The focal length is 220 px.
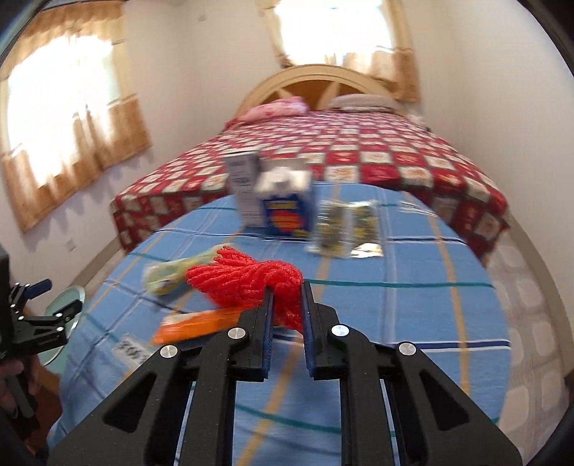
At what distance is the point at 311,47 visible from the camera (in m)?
1.74

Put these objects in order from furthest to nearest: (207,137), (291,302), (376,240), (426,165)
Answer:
(207,137)
(426,165)
(376,240)
(291,302)

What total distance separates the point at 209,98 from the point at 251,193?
110.39 inches

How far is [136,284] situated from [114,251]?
6.127ft

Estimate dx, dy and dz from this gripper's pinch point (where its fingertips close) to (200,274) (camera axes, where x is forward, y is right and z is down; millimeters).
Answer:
(20, -61, -9)

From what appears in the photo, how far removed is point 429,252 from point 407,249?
1.26 inches

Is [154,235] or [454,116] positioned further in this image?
[454,116]

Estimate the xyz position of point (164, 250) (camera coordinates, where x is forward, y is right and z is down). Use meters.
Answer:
(0.353, -0.211, 0.027)

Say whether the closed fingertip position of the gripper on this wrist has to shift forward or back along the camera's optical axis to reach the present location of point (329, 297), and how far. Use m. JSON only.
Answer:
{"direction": "forward", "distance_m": 0.099}

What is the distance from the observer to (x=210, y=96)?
234.2 cm

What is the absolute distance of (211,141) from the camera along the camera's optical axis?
60.43 inches

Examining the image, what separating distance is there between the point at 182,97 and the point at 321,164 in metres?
2.62

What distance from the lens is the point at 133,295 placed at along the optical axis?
0.882 feet

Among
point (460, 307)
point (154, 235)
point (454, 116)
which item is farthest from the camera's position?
point (454, 116)

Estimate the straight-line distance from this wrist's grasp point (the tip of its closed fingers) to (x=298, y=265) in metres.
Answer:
0.15

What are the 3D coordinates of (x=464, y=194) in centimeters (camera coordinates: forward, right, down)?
(41.0, 45.2, -10.3)

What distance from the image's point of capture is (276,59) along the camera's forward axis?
1.91 m

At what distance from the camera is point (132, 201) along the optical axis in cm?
82.7

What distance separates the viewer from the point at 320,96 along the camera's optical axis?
203.1 cm

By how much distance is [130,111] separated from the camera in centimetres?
149.8

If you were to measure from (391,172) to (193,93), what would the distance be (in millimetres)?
2931

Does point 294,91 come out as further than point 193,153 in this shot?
Yes

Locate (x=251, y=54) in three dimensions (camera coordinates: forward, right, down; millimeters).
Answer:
(1924, -379, -2113)

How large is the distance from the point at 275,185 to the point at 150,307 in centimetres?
24.5

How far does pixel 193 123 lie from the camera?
2.47 m

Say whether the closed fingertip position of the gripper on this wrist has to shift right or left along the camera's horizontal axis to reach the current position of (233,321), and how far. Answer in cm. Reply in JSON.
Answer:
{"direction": "left", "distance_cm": 5.0}
